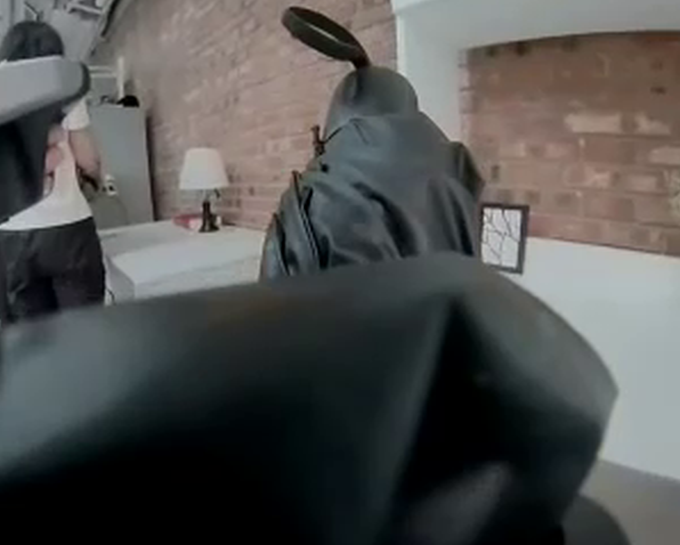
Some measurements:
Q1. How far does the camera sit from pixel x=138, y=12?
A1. about 81.3 in

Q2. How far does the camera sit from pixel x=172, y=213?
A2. about 84.8 in

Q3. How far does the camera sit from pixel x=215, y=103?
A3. about 60.7 in

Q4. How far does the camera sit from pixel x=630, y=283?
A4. about 22.5 in

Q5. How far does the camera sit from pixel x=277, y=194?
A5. about 54.1 in

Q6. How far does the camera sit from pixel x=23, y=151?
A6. about 6.8 in

